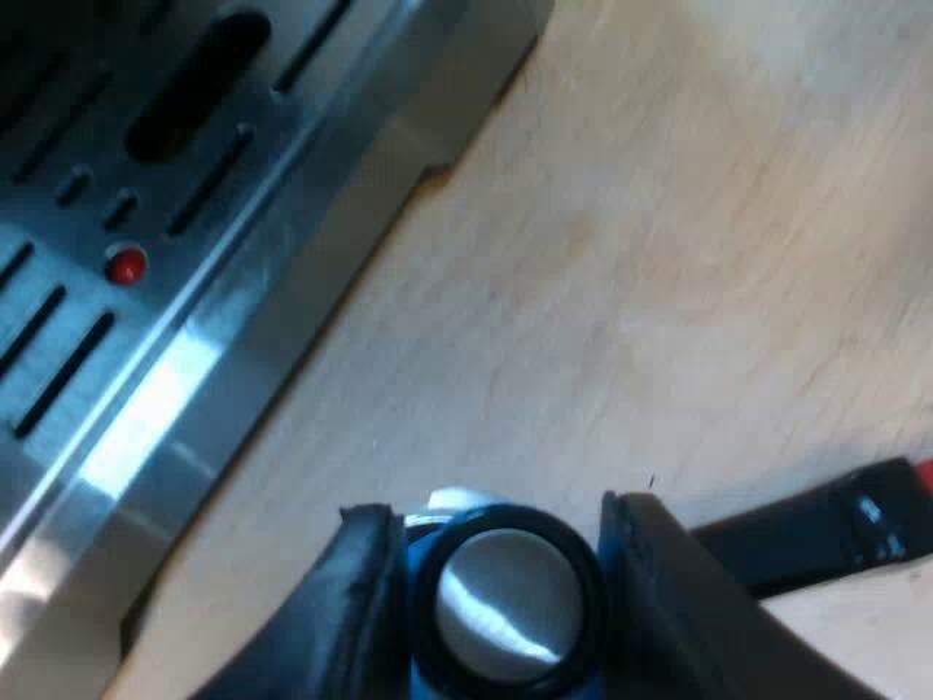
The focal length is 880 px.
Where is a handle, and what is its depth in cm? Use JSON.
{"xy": [817, 528], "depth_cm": 21.7}
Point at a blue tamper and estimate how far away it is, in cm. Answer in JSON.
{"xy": [503, 605], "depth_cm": 10.4}
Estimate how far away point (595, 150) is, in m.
0.294
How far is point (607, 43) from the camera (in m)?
0.310
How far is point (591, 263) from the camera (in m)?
0.279
